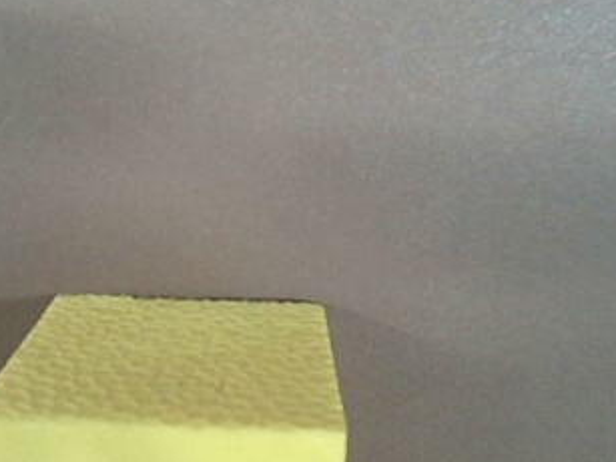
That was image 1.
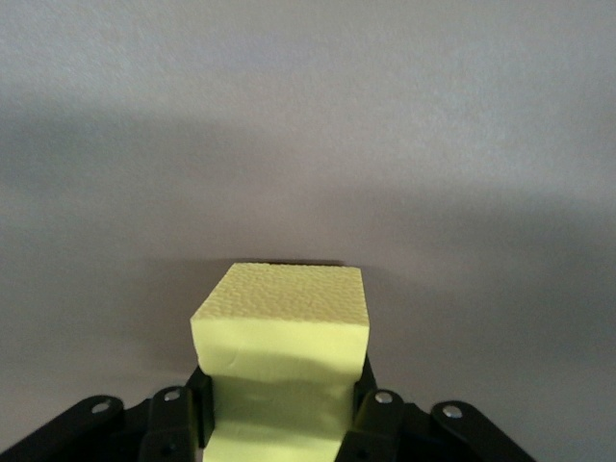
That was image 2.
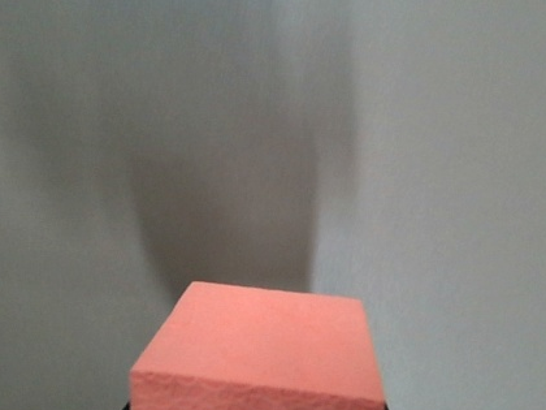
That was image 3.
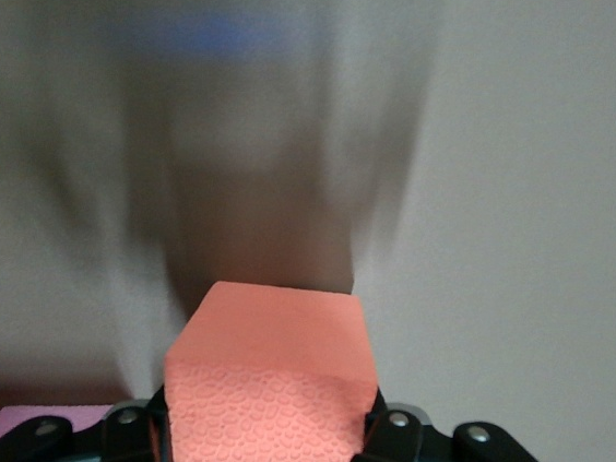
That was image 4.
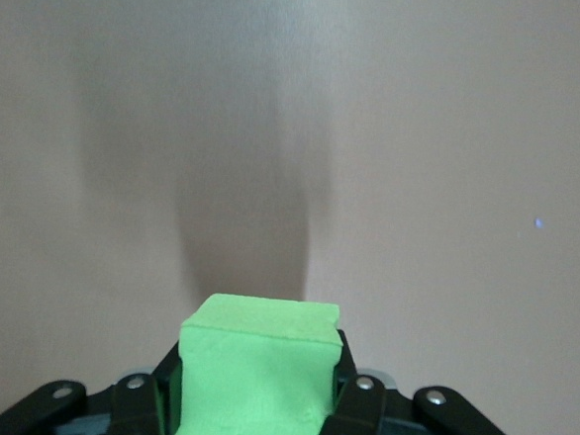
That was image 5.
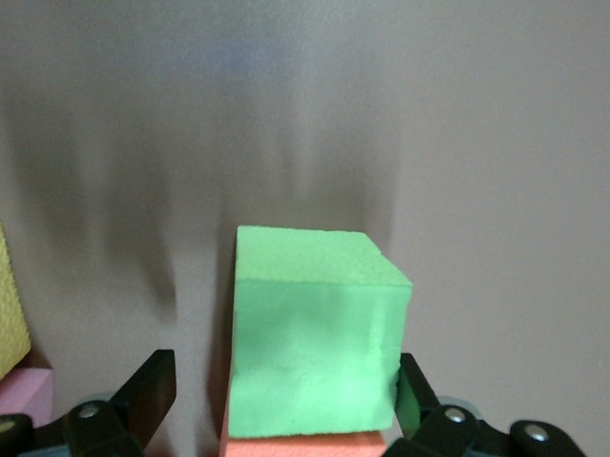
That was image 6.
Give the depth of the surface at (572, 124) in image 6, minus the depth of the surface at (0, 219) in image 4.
3.7 cm.

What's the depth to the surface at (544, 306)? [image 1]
Around 18.4 cm.

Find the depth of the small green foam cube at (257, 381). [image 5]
Around 12.8 cm.

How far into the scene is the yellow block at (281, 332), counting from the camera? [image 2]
Around 12.3 cm.

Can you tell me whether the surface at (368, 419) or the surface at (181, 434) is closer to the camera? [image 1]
The surface at (181, 434).

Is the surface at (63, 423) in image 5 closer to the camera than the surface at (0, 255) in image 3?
Yep.

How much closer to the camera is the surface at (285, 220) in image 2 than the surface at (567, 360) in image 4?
3.6 cm.

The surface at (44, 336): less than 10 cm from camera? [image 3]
Nope.

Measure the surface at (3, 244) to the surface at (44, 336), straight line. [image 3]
Around 4.6 cm.

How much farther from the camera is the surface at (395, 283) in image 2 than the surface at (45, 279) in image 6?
3.4 cm.

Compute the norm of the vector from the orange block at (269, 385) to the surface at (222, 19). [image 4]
Around 10.6 cm.

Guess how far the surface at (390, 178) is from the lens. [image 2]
Around 17.7 cm.

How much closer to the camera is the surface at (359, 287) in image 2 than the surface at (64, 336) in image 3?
8.0 cm.

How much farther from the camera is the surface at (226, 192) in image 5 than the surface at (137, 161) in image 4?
8.8 cm.

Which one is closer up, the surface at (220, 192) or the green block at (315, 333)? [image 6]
The green block at (315, 333).

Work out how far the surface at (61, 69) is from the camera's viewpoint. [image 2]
Around 15.9 cm.

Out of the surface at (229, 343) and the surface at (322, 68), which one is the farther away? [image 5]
The surface at (322, 68).

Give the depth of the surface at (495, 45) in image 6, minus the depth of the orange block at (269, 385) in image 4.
5.0 cm.

